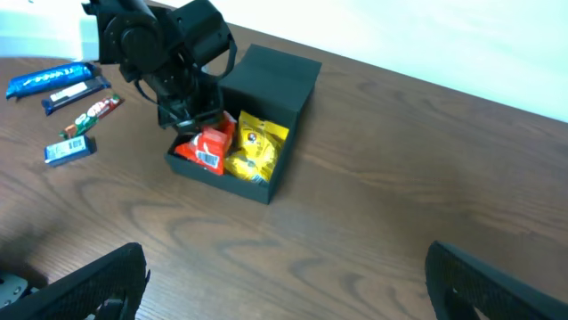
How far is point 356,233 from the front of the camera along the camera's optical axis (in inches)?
21.53

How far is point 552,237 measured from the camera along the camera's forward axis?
57.1cm

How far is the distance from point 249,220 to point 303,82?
360 mm

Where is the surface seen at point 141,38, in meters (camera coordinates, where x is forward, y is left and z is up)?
(0.304, 0.153, 0.129)

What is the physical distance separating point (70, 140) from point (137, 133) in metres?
0.124

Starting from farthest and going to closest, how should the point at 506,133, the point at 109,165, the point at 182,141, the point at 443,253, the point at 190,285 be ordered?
the point at 506,133 > the point at 109,165 > the point at 182,141 > the point at 190,285 > the point at 443,253

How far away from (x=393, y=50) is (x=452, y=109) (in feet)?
0.682

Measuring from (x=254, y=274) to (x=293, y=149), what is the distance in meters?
0.266

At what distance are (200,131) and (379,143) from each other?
1.287 feet

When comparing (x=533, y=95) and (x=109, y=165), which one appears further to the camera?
(x=533, y=95)

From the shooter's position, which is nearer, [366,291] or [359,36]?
[366,291]

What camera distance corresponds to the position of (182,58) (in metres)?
0.370

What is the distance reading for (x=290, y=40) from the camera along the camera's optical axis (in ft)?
2.624

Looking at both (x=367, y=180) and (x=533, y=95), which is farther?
(x=533, y=95)

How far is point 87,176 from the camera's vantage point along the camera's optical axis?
563mm

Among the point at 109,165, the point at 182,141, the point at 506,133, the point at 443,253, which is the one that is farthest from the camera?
the point at 506,133

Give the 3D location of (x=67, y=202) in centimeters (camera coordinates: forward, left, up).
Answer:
(53.4, 40.8, -8.0)

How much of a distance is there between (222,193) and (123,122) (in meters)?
0.283

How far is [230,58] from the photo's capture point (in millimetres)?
410

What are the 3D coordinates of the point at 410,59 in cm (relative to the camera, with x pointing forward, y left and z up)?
(73.6, -32.4, 25.7)

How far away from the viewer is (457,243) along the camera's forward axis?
551 millimetres

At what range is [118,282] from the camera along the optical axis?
0.084 m

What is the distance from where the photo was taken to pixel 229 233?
529 millimetres
